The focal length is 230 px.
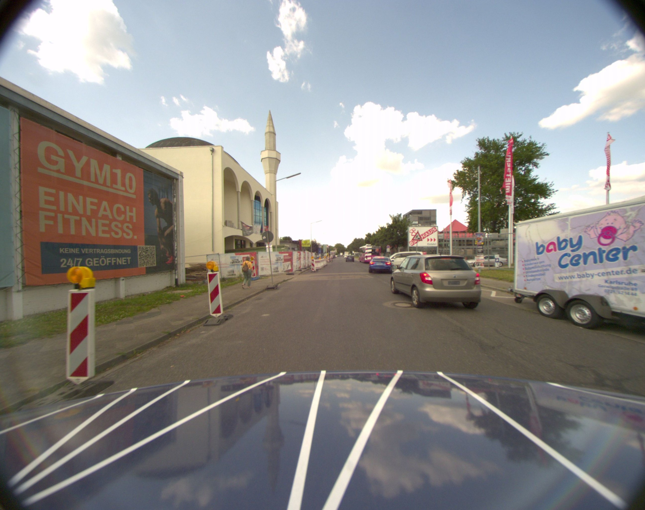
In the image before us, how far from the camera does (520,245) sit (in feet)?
21.8

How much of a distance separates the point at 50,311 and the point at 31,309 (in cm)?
57

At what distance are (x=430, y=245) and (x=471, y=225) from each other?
60.6 feet

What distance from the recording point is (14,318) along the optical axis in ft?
25.3

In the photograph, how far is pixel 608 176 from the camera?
1950 cm

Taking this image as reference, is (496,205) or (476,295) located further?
(496,205)

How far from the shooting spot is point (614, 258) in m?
4.38

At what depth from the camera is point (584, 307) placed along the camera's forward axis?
4.70 m

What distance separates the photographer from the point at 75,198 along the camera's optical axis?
9487 mm

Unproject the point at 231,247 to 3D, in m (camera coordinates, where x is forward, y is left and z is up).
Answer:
(27.17, 11.07, 1.22)

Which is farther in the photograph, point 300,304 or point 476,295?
point 300,304

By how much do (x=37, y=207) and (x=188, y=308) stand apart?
7105 millimetres

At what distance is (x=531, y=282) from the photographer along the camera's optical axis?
6220mm

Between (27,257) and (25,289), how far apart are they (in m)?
1.16

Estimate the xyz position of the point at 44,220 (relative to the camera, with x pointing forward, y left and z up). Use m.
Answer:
(8.51, 10.48, 1.40)

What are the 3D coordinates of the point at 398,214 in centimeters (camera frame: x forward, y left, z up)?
(4757, -1560, 910)

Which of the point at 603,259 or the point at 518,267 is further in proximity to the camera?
the point at 518,267

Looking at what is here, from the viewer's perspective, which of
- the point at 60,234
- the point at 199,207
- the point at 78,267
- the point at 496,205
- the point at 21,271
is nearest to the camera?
the point at 21,271

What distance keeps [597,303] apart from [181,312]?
10270 mm

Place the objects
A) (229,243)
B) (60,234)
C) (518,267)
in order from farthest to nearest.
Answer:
(229,243), (60,234), (518,267)

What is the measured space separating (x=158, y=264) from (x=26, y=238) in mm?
5999

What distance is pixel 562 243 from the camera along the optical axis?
5410 millimetres

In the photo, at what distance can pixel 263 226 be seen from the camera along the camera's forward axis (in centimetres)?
3378
